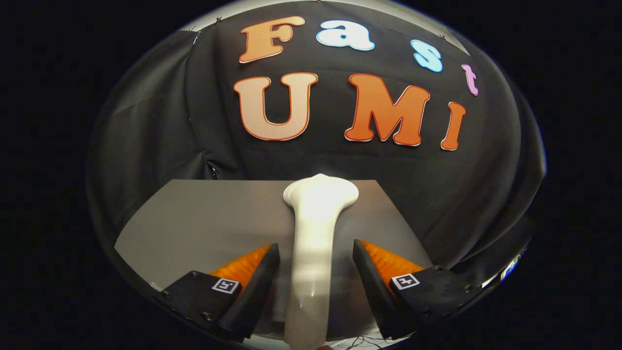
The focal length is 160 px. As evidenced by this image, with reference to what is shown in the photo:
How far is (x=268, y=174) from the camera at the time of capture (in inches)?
29.50

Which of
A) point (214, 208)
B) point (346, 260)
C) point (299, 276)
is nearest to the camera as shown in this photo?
point (299, 276)

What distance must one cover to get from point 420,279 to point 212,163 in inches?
34.51

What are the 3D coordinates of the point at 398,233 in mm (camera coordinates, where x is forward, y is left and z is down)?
(184, -113, 81)

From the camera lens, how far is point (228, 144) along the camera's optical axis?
0.669 meters

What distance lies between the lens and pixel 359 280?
0.426 feet

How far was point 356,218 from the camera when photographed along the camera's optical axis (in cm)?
21.6

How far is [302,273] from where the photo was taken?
121 mm

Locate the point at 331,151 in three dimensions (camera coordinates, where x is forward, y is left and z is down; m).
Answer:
(0.635, -0.066, -0.140)

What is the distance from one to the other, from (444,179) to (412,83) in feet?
1.768

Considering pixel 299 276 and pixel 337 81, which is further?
pixel 337 81

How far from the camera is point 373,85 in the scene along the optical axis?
446 mm

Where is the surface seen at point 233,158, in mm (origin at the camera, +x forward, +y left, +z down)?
(707, 405, -132)

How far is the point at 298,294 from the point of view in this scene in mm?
103

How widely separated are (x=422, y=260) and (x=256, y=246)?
205 millimetres

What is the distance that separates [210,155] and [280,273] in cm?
77.0

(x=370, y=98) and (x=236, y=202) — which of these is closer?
(x=236, y=202)

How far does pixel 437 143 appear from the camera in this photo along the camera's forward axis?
0.524 metres

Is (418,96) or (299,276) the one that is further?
(418,96)

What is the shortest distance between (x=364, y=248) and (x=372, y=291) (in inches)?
2.22

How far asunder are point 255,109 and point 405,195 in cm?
80.8

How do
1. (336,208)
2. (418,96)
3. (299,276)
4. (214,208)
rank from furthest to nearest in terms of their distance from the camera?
1. (418,96)
2. (214,208)
3. (336,208)
4. (299,276)

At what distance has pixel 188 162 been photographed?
585 millimetres
